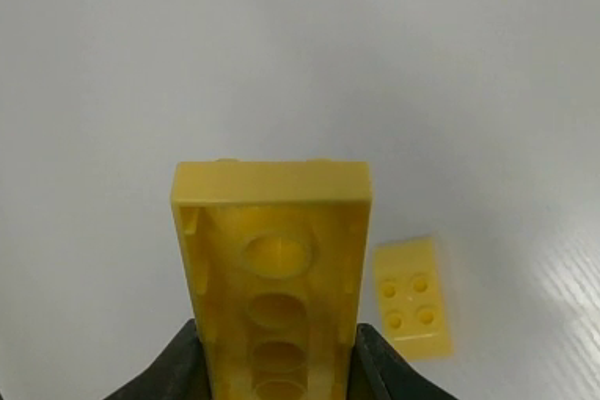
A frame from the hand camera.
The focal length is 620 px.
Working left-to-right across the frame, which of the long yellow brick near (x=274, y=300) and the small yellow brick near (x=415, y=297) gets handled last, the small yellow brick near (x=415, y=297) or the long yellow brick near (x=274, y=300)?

The small yellow brick.

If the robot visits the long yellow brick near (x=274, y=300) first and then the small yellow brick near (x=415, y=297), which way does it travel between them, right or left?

Right.

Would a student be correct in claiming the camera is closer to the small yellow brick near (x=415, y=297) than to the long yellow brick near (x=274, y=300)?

No.

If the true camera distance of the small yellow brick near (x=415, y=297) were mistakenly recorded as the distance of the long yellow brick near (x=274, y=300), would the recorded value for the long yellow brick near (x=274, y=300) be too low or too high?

Too high.

